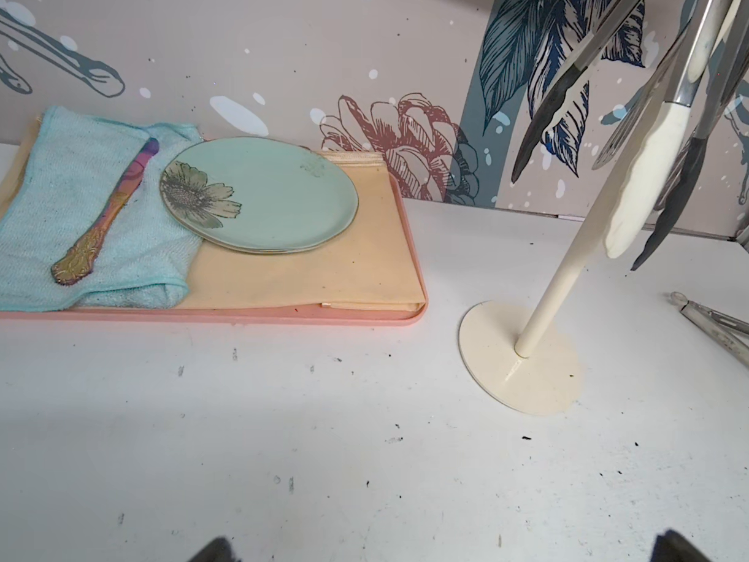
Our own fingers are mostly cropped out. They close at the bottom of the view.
Is the gripper to the left of the pink tray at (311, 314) in the image?
nope
How far does the hand need to go straight ahead to be even with the pink tray? A rough figure will do.
29 centimetres
